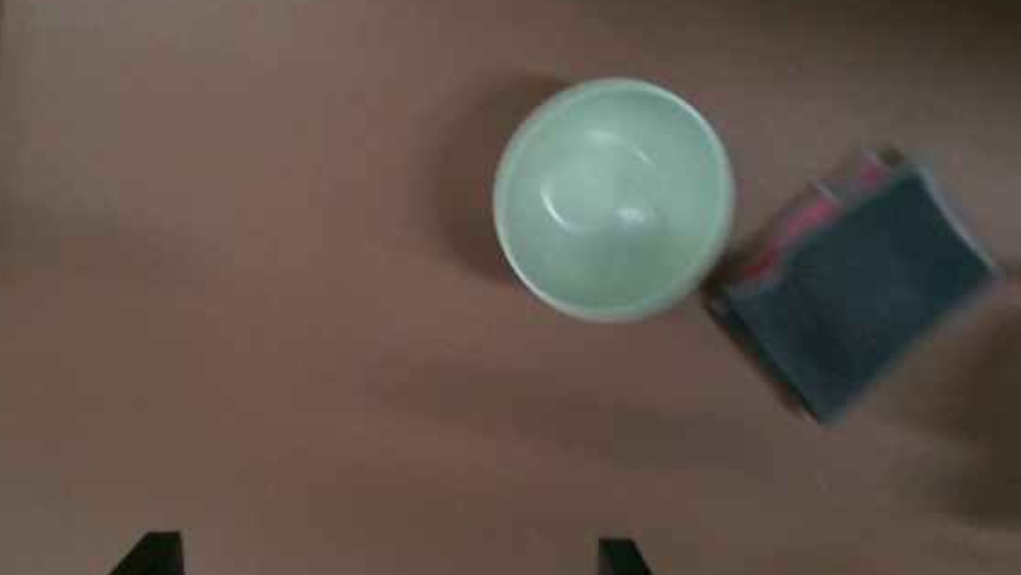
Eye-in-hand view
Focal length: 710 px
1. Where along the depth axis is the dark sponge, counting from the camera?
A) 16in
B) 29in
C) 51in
A
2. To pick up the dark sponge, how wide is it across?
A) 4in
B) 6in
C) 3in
B
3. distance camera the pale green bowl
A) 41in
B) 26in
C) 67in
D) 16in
D
